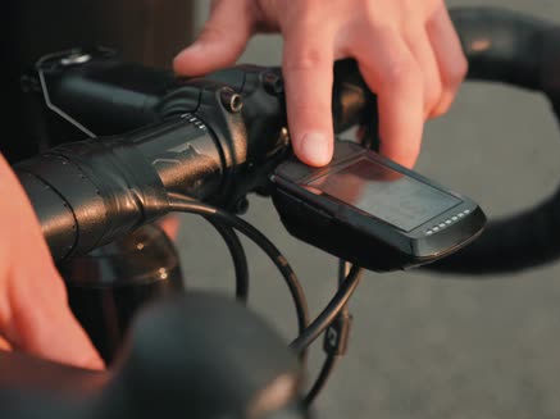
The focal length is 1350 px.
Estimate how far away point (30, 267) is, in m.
0.430
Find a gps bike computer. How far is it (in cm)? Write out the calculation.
Position in the image: (372, 210)
Opposite edges: (274, 187), (479, 231)
Apparent size = √((479 − 274)² + (231 − 187)²) = 210 px
Actual size ≈ 8.3 cm
Distance from the camera = focal length × actual size ÷ apparent size = 1350 × 8.3 ÷ 210 = 53.4 cm
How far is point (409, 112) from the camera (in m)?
0.611
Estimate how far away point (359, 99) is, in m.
0.630
